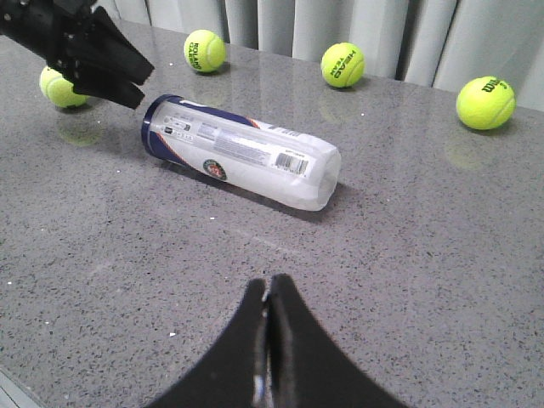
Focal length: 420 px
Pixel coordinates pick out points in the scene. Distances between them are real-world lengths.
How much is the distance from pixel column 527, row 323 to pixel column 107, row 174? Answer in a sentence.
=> Measured in 3D, the distance from pixel column 527, row 323 to pixel column 107, row 174 is 44.2 cm.
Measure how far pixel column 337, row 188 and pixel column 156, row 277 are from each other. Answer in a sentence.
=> The distance of pixel column 337, row 188 from pixel column 156, row 277 is about 21.6 cm.
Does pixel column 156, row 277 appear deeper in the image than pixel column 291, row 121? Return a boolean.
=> False
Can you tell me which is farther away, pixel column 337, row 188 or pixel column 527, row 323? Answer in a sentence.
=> Of the two, pixel column 337, row 188 and pixel column 527, row 323, the farther is pixel column 337, row 188.
